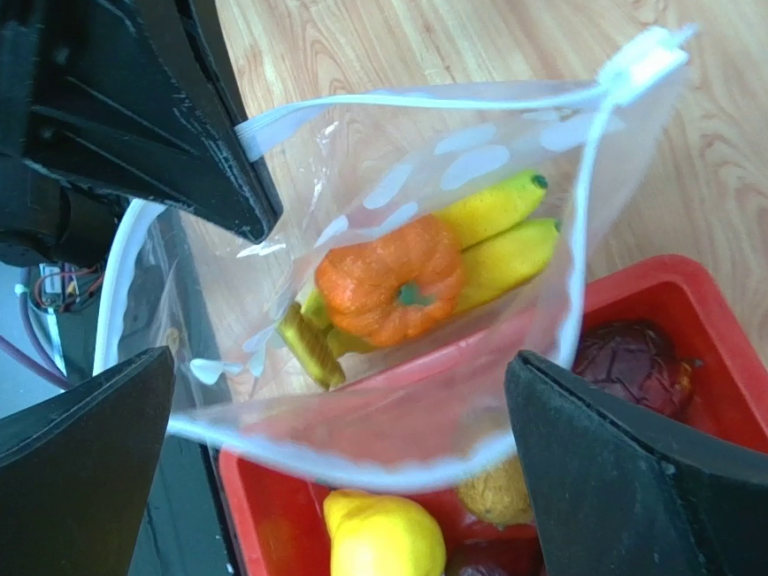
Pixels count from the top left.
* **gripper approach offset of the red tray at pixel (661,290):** 4 inches
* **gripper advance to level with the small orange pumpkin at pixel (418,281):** 4 inches
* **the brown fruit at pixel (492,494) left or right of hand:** right
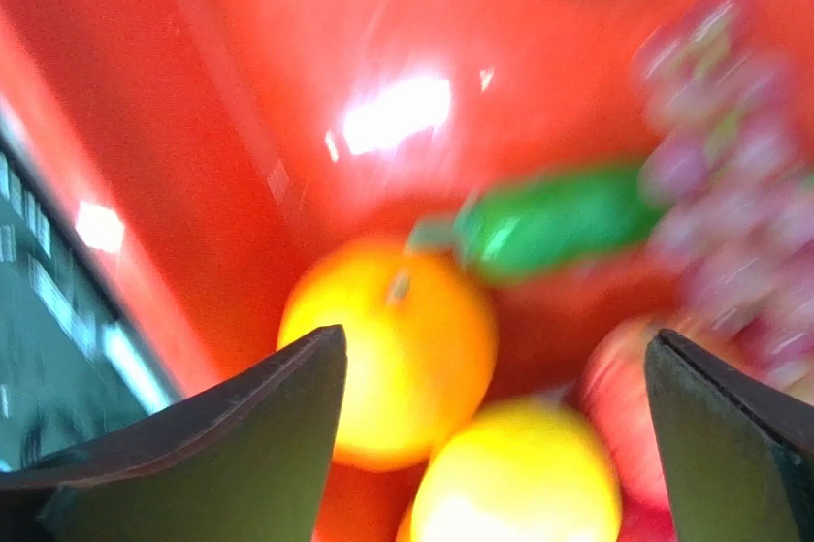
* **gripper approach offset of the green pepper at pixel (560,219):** 2 inches
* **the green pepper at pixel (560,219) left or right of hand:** right
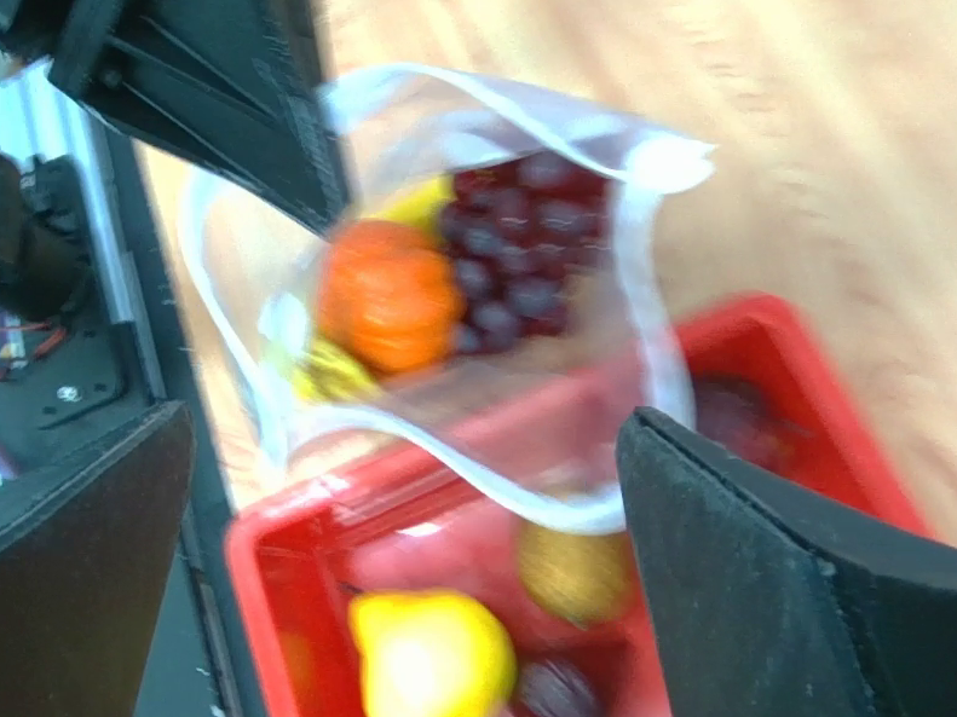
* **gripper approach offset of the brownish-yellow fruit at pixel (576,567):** 3 inches
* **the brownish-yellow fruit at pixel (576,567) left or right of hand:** right
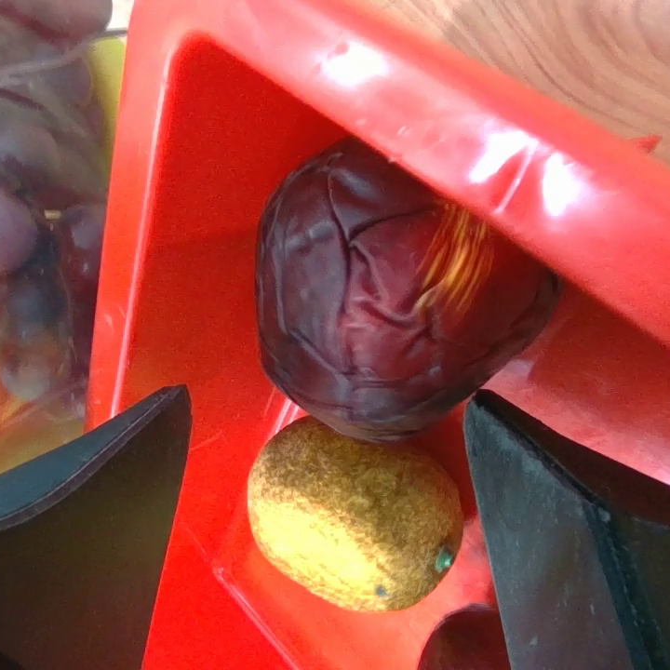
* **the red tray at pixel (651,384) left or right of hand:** right
